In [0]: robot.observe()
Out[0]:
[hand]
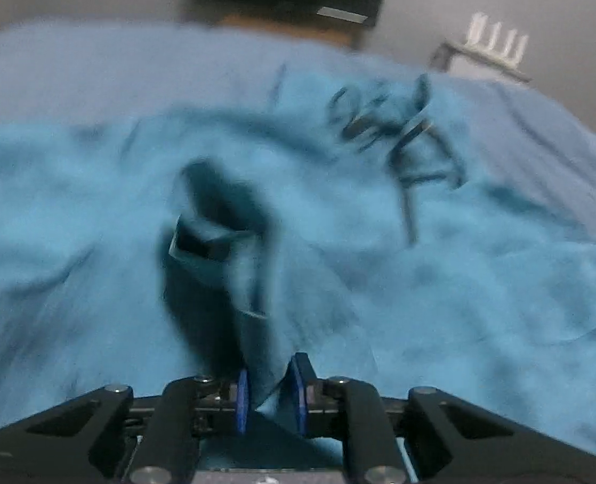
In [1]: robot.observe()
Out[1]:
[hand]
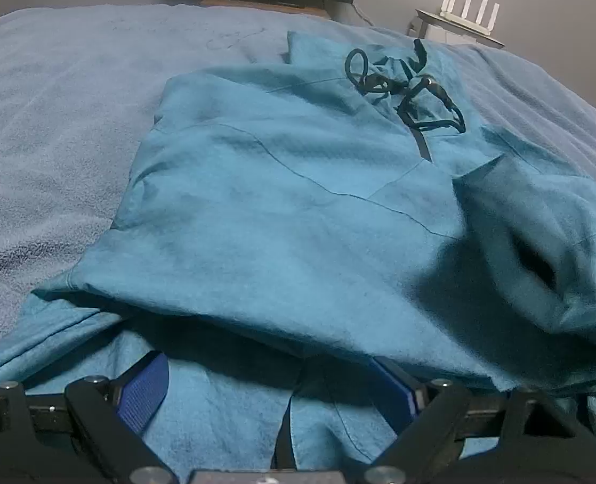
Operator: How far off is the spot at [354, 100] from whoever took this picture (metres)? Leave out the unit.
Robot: 0.374
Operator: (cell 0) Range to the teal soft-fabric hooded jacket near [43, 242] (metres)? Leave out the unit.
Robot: 0.232
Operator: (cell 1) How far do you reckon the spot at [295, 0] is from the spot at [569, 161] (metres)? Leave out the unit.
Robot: 1.416
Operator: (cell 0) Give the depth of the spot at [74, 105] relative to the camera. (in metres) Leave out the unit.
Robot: 0.444
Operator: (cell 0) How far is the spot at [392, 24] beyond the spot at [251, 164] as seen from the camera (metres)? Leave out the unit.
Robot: 1.205
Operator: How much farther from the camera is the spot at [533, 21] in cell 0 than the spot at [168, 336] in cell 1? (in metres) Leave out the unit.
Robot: 1.292
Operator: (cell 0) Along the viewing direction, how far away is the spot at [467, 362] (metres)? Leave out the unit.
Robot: 0.270
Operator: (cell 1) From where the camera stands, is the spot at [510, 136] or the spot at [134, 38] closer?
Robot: spot at [510, 136]
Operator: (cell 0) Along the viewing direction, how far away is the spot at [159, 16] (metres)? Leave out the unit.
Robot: 1.626
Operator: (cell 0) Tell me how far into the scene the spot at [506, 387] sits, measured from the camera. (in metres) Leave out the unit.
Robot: 0.259
